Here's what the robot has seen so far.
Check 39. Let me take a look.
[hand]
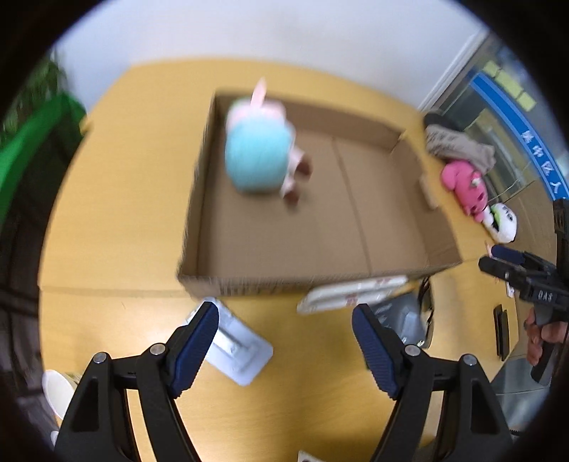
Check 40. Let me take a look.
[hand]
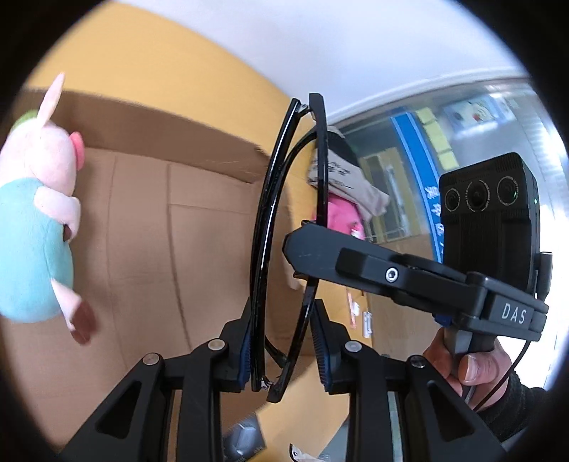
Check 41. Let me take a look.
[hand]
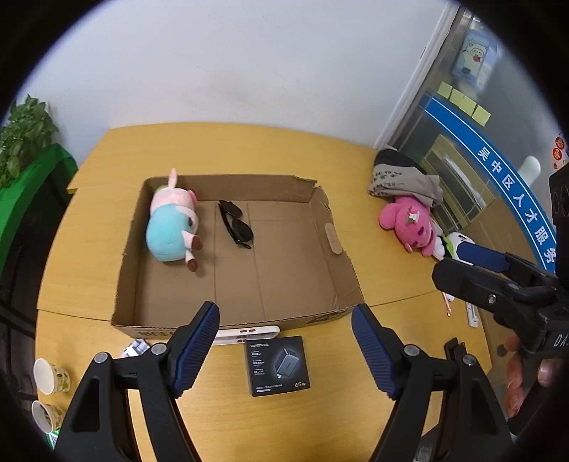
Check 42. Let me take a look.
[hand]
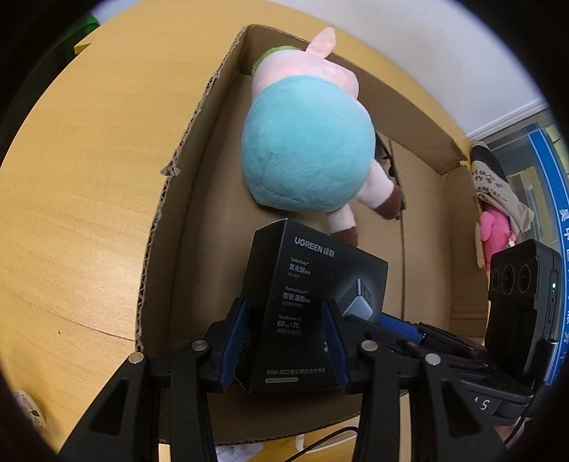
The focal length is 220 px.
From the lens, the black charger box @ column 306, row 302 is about 4.6 in away.
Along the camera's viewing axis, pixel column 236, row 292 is 6.7 in out.
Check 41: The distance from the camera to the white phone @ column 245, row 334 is 12.4 in.
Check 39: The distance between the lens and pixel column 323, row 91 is 21.9 in.
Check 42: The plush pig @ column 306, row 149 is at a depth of 4.5 in.
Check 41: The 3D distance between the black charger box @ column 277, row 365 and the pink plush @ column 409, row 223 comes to 21.1 in.
